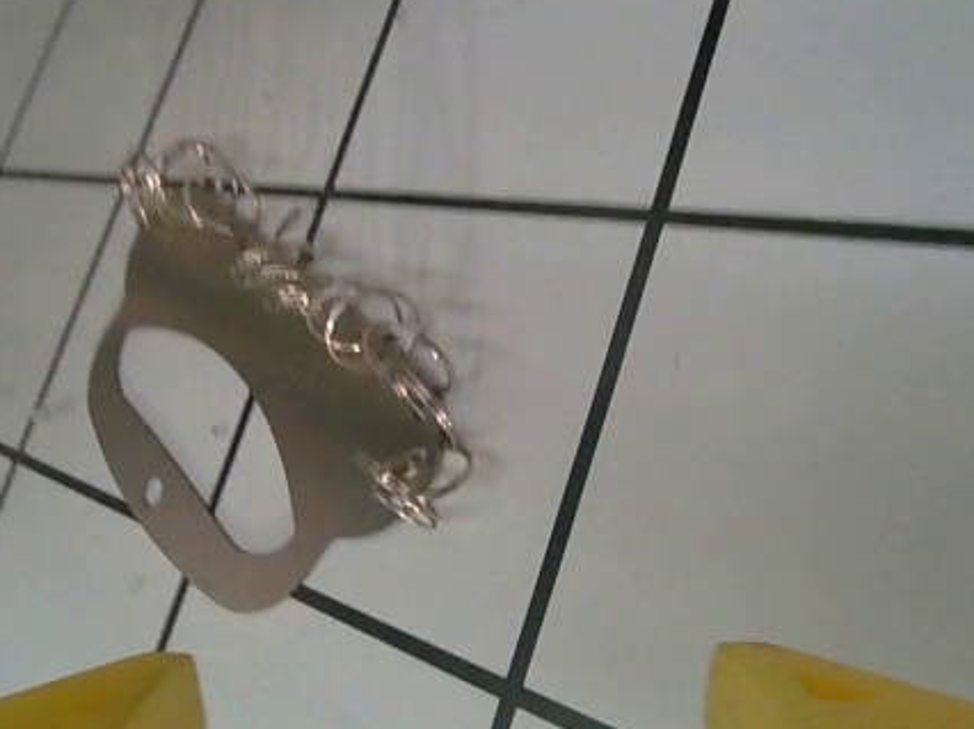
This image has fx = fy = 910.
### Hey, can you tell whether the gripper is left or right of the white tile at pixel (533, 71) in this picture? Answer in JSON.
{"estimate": "left"}

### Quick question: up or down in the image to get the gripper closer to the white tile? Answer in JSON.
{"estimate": "up"}

